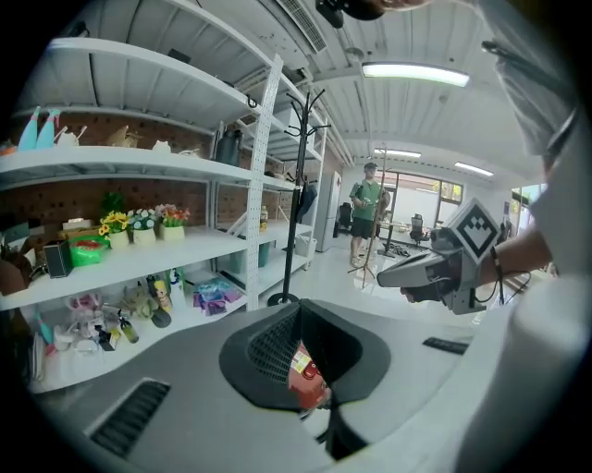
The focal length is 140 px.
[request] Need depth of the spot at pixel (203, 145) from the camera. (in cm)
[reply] roughly 94.3 centimeters
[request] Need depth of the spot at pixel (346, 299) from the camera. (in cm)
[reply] roughly 132.4 centimeters
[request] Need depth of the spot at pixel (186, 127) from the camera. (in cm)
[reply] roughly 73.1 centimeters
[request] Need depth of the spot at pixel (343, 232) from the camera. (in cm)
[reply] roughly 505.2 centimeters
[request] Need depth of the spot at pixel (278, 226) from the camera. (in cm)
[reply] roughly 148.2 centimeters
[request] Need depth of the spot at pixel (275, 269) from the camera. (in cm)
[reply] roughly 142.2 centimeters
